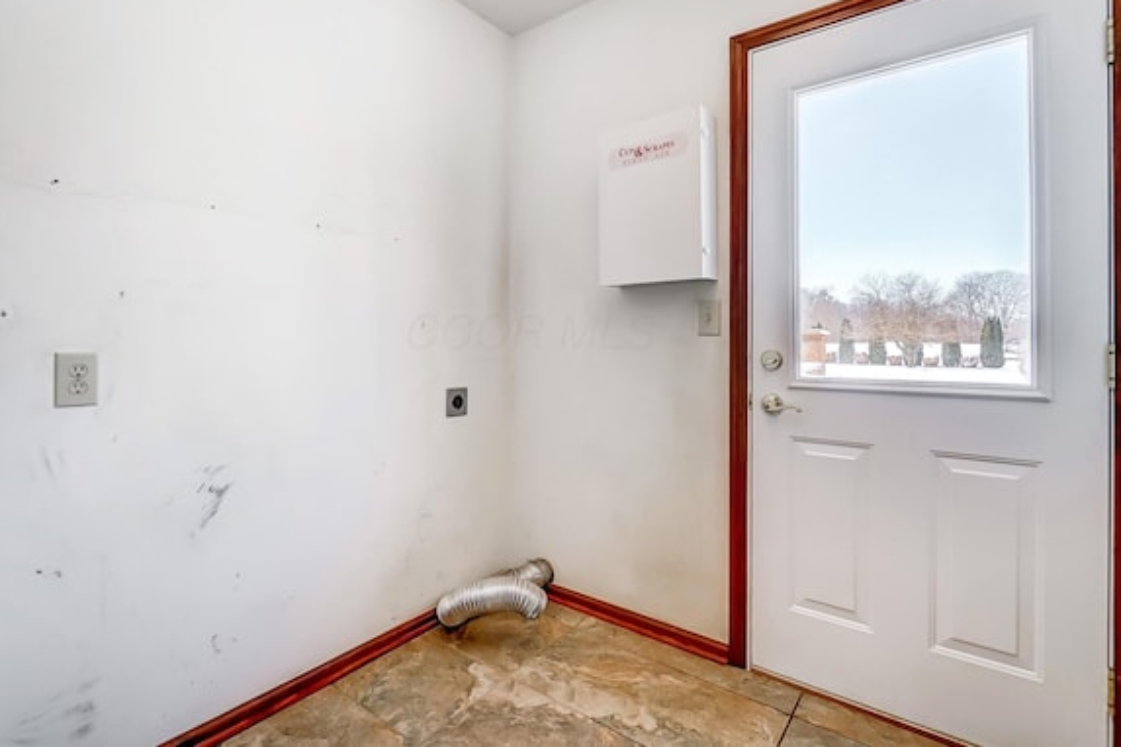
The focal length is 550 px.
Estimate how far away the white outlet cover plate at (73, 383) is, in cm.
129.0
